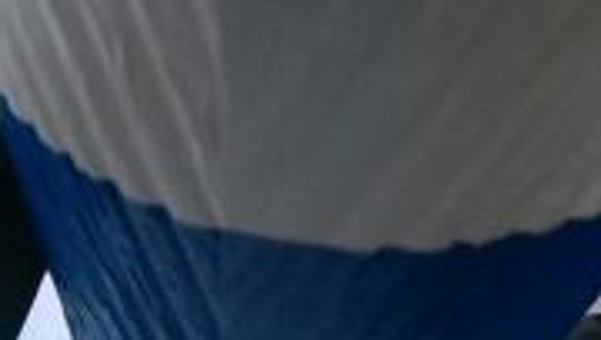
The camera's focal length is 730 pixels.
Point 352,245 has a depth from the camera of 61mm.
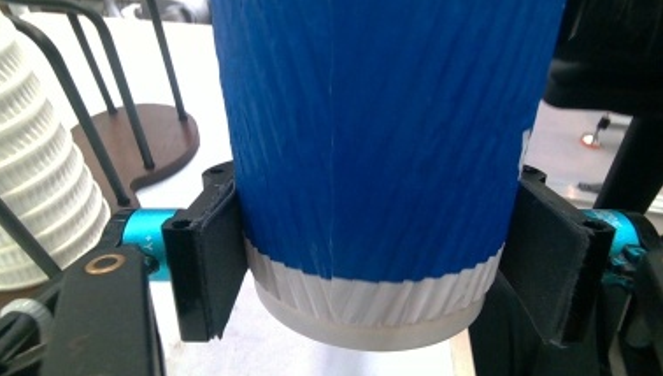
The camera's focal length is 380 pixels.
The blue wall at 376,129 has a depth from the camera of 61mm.
